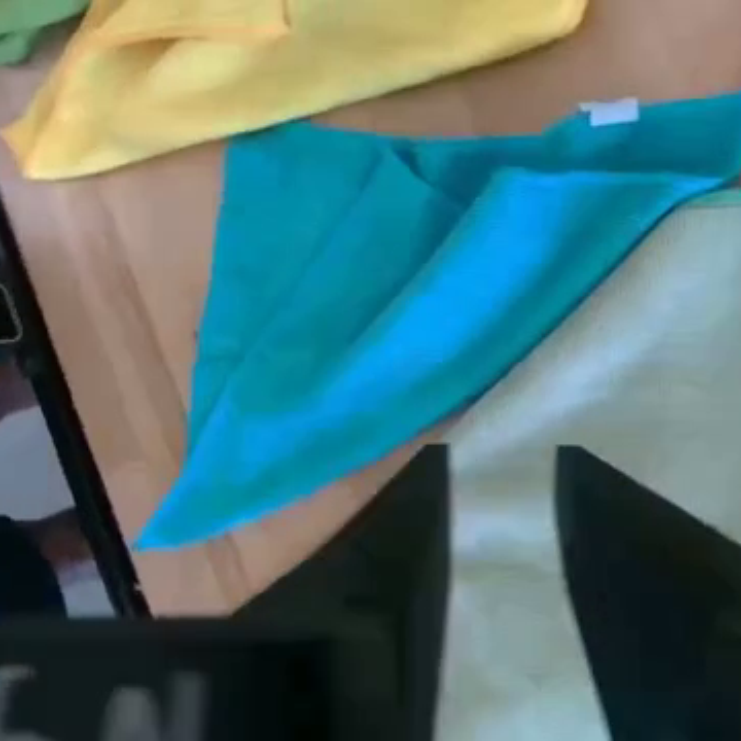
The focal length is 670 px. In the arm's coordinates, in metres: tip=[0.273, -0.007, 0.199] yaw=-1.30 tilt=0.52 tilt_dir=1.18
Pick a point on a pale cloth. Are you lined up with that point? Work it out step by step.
Pale cloth: at (713, 412)
Spot straight below the gripper: (662, 391)
Error right in the picture ≈ 0.021 m
Error up in the picture ≈ -0.009 m
Picture right, in the arm's axes = (cos(yaw), sin(yaw)) = (cos(-1.30), sin(-1.30)) = (0.267, -0.964)
Picture up, in the arm's axes = (-sin(yaw), cos(yaw)) = (0.964, 0.267)
Move = error right × picture right + error up × picture up = 0.021 × (0.267, -0.964) + (-0.009) × (0.964, 0.267) = (-0.003, -0.023) m
New position = tip + move = (0.273, -0.007) + (-0.003, -0.023) = (0.270, -0.030) m
Length of the move = √((-0.003)² + (-0.023)²) = 0.023 m
Lined up (within 0.02 m)? 0.023 ≥ 0.02, so no
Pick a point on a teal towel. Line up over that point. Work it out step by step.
Teal towel: at (400, 309)
Spot straight below the gripper: (662, 391)
Error right in the picture ≈ -0.113 m
Error up in the picture ≈ 0.037 m
Picture right, in the arm's axes = (cos(yaw), sin(yaw)) = (cos(-1.30), sin(-1.30)) = (0.267, -0.964)
Picture up, in the arm's axes = (-sin(yaw), cos(yaw)) = (0.964, 0.267)
Move = error right × picture right + error up × picture up = -0.113 × (0.267, -0.964) + 0.037 × (0.964, 0.267) = (0.005, 0.119) m
New position = tip + move = (0.273, -0.007) + (0.005, 0.119) = (0.278, 0.112) m
Length of the move = √(0.005² + 0.119²) = 0.119 m
Lined up before moving (within 0.02 m)? 0.119 ≥ 0.02, so no
